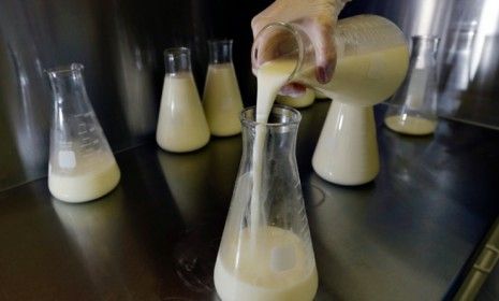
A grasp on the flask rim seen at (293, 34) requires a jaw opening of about 4.7 cm.
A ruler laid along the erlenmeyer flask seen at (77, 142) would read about 17.7 cm.
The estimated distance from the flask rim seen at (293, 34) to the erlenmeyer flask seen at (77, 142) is 34.3 cm.
